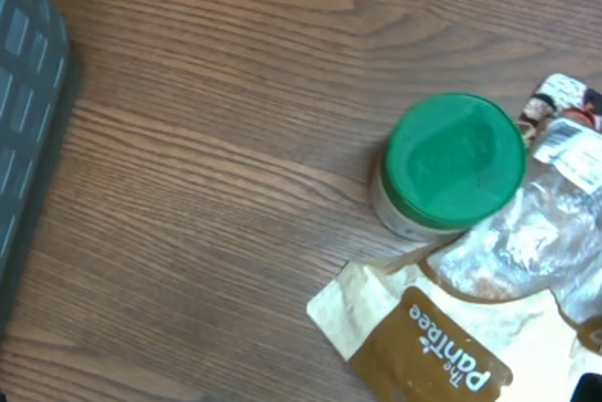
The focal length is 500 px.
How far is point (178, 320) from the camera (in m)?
0.328
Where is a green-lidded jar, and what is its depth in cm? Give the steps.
Location: (448, 173)
Edges: (399, 123), (490, 214)
Size in pixels = √((490 - 399)² + (214 - 123)²) = 129 px
Actual size ≈ 5.9 cm
Depth = focal length × actual size / size in pixels = 500 × 5.9 / 129 = 22.9 cm
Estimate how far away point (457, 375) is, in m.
0.275
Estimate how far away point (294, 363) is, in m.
0.316
